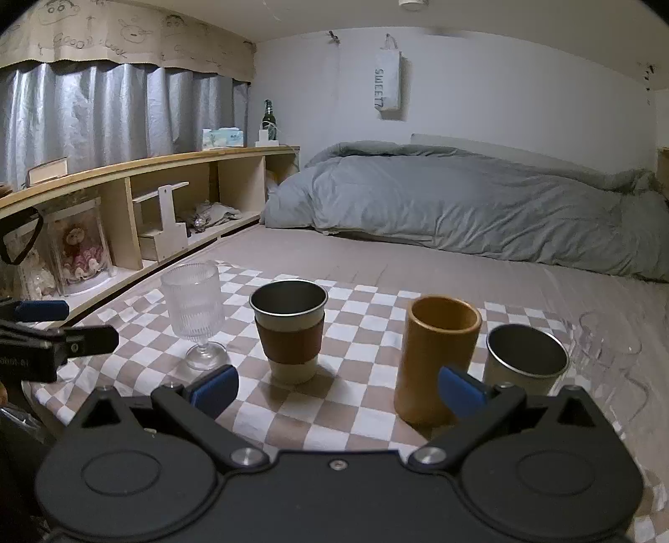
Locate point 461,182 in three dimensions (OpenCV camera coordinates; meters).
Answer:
(0.467, -0.415, 1.100)

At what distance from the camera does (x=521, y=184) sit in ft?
3.546

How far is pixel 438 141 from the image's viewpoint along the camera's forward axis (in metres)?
1.280

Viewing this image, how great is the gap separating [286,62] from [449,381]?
1737 mm

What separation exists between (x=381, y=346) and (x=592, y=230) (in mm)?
1085

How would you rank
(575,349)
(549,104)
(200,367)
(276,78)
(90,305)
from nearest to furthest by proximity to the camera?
(575,349)
(200,367)
(90,305)
(549,104)
(276,78)

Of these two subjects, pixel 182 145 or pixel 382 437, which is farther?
pixel 182 145

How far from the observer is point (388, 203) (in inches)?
42.94

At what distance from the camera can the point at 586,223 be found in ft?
3.025

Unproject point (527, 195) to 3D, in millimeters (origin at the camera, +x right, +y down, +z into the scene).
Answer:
(747, -378, 1051)

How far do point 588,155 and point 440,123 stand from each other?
0.786m

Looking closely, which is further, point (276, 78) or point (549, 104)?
point (276, 78)

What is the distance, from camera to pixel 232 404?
315mm

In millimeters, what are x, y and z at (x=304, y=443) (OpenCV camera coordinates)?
(-36, 151, 277)

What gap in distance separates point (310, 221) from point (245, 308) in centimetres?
72.8

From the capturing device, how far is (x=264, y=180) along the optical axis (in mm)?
1253

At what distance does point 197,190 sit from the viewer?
1.183m

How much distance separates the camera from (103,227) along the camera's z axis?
0.615 meters

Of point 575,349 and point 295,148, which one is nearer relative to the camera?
point 575,349

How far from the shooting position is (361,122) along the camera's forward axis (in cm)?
135.3

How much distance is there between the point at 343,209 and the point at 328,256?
0.813ft

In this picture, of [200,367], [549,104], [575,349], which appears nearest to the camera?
[575,349]

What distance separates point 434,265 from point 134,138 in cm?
114.2
